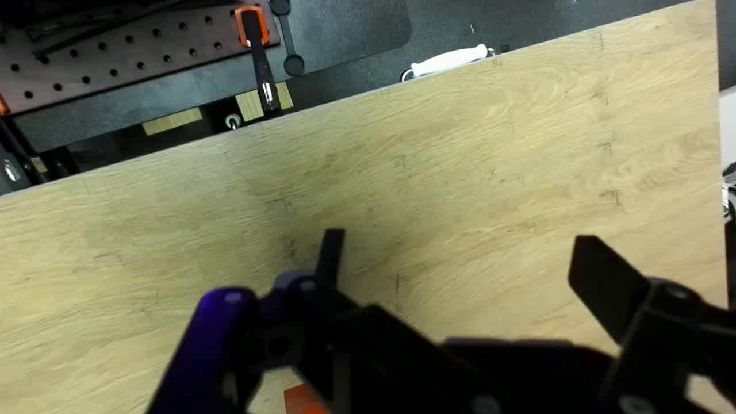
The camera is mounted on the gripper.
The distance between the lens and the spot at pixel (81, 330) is 15.0 in.
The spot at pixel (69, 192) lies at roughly 14.1 in from the camera.
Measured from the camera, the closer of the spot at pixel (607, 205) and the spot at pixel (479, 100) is the spot at pixel (479, 100).
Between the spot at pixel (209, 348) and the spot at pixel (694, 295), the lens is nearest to the spot at pixel (209, 348).
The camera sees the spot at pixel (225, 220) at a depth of 15.7 in.
